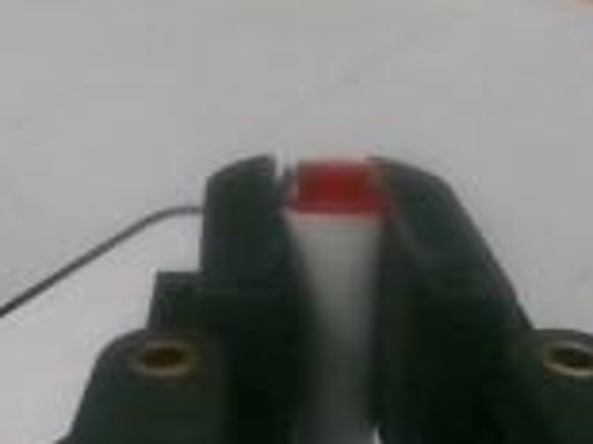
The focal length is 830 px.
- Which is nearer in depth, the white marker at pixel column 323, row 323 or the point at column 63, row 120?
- The white marker at pixel column 323, row 323.
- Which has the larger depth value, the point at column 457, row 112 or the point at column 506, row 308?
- The point at column 457, row 112.
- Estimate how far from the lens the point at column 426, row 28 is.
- 0.346 m.
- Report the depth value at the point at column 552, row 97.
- 0.299 m.
